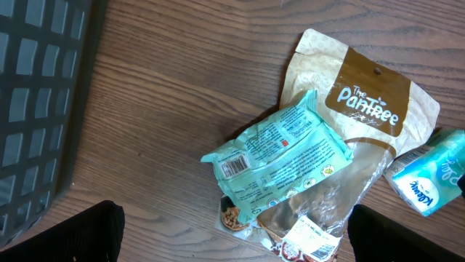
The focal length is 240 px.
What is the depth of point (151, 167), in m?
0.278
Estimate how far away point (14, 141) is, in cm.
17.9
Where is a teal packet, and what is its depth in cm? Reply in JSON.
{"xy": [289, 151], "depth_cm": 21.4}
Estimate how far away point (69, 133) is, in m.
0.261
